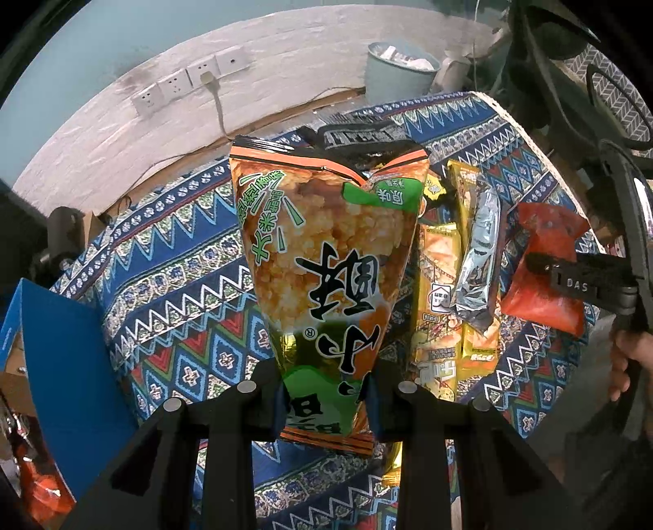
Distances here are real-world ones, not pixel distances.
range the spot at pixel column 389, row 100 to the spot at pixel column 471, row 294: 754 mm
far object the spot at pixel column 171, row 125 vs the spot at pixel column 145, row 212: The spot at pixel column 171, row 125
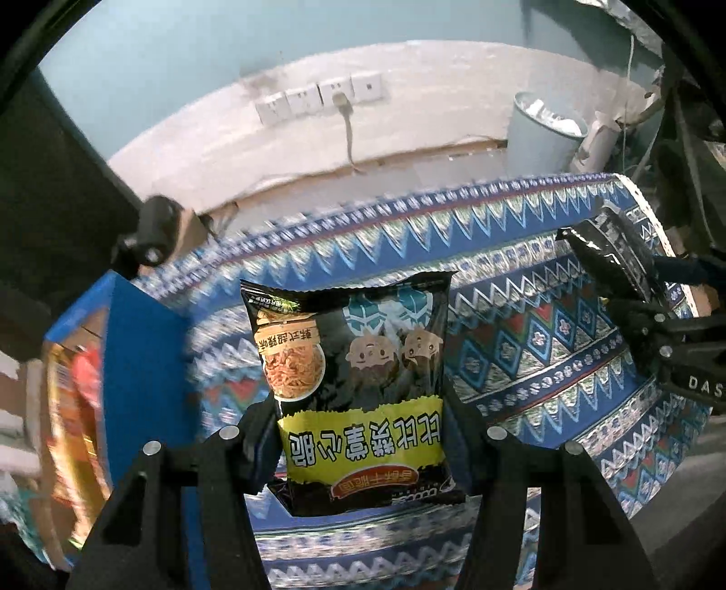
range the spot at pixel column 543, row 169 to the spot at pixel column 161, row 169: 1131 mm
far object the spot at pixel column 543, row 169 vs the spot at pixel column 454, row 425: The spot at pixel column 543, row 169
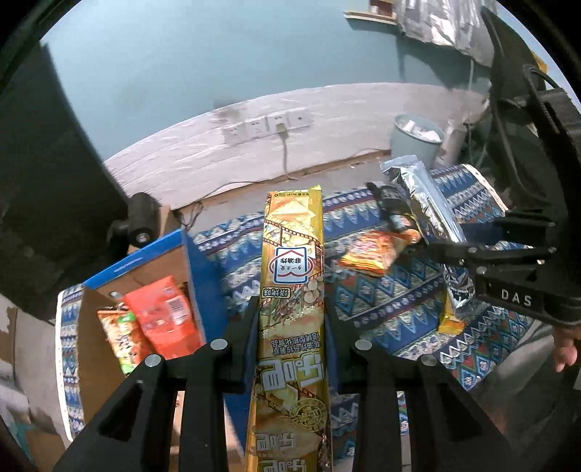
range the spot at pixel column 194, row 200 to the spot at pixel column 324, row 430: 1010 mm
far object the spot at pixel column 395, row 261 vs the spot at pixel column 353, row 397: The spot at pixel column 395, row 261
